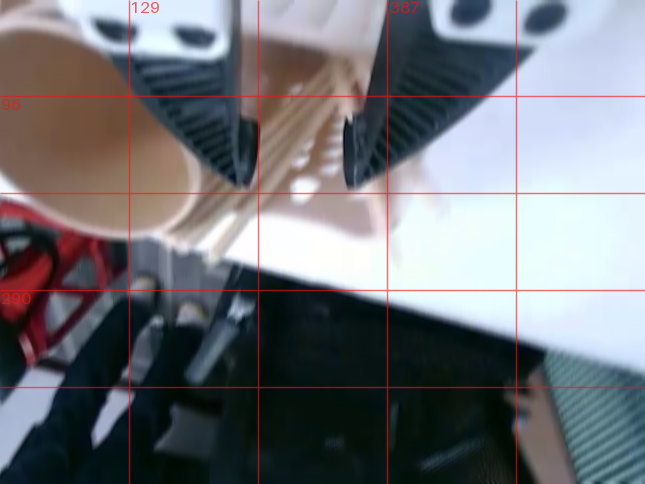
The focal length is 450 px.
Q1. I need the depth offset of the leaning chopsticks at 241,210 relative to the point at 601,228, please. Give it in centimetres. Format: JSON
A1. {"value_cm": -15.5}

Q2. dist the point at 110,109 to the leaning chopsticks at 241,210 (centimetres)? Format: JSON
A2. {"value_cm": 6.3}

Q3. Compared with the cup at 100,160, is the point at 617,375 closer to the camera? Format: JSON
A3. {"value": false}

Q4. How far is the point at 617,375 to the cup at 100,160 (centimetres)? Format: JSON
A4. {"value_cm": 103.6}

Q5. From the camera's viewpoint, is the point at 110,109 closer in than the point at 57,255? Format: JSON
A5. {"value": true}

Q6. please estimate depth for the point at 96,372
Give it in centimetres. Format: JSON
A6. {"value_cm": 122.7}

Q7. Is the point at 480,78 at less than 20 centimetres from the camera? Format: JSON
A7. {"value": true}

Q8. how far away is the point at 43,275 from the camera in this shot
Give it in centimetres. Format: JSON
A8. {"value_cm": 119.3}

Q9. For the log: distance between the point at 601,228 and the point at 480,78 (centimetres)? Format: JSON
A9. {"value_cm": 30.1}

